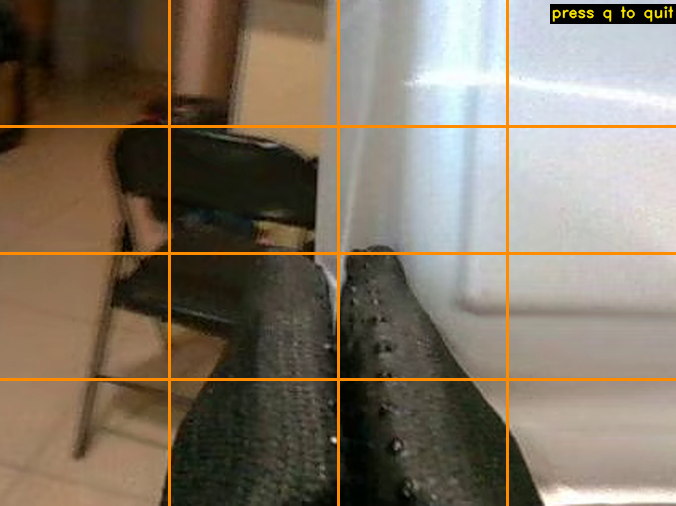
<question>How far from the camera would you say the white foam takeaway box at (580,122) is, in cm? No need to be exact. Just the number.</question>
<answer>10</answer>
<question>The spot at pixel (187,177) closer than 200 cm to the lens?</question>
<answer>Yes.</answer>
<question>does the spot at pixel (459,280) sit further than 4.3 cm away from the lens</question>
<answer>Yes.</answer>
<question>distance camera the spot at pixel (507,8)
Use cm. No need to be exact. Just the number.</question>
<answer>10</answer>
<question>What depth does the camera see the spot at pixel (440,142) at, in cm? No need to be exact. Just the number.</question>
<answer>10</answer>
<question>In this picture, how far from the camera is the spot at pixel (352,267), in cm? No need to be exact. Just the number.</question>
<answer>9</answer>
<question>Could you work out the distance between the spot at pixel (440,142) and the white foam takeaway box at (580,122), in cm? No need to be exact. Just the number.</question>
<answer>2</answer>
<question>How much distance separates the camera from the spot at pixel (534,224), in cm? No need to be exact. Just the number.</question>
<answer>10</answer>
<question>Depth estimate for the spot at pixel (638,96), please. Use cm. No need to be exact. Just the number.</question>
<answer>10</answer>
